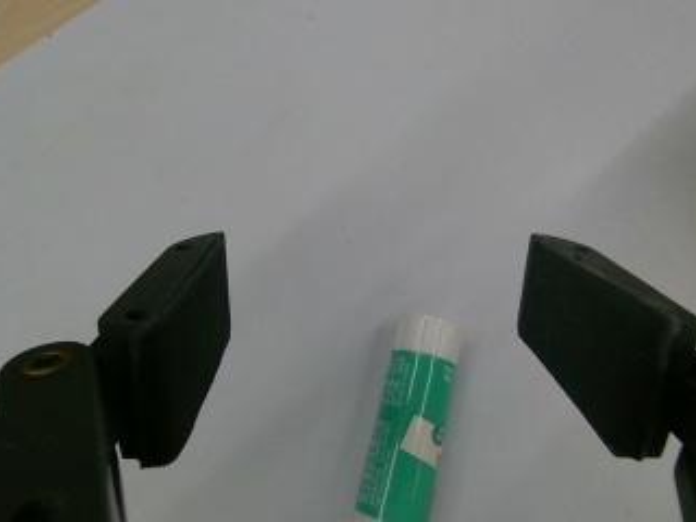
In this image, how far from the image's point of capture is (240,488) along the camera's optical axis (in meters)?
0.184

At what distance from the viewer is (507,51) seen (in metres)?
0.244

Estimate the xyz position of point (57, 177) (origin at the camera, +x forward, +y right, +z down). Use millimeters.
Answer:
(247, -153, -44)

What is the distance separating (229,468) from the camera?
18.7 cm

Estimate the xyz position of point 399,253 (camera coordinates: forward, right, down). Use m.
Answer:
(0.212, 0.023, -0.003)

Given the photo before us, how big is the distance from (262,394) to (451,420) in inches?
3.05

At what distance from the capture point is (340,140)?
0.774 feet

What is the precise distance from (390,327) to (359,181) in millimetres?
72

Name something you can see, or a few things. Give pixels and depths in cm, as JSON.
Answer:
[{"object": "green-and-white glue stick", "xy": [412, 418], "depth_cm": 16.4}]

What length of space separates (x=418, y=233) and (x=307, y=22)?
0.144 metres

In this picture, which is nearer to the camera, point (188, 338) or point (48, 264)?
point (188, 338)

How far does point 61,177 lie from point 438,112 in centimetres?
19.9

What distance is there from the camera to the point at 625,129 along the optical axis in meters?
0.221

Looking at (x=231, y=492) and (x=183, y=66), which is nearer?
(x=231, y=492)

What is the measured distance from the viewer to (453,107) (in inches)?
9.27

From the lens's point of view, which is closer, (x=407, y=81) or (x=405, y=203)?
(x=405, y=203)

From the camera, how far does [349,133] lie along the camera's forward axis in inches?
9.32

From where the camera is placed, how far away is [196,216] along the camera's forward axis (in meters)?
0.230
